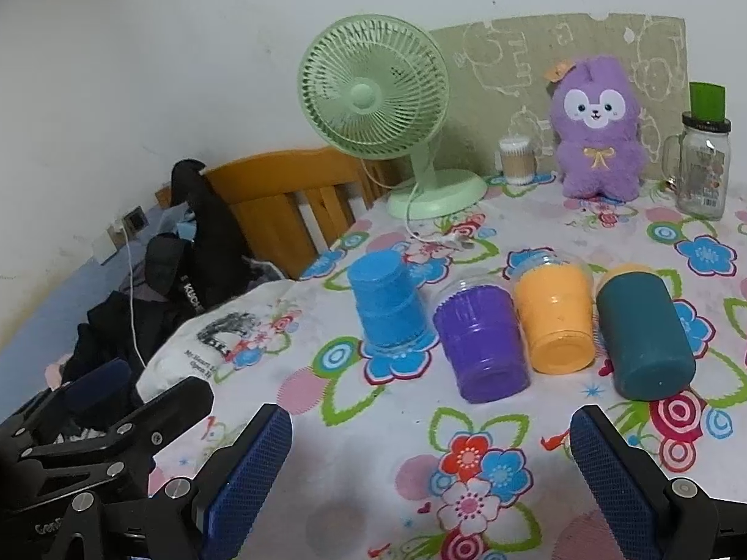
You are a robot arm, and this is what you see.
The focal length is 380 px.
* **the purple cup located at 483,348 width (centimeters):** 6
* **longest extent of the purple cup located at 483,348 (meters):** 0.09
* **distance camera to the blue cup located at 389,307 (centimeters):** 34
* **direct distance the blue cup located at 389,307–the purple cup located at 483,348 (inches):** 4
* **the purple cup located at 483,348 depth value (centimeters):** 27
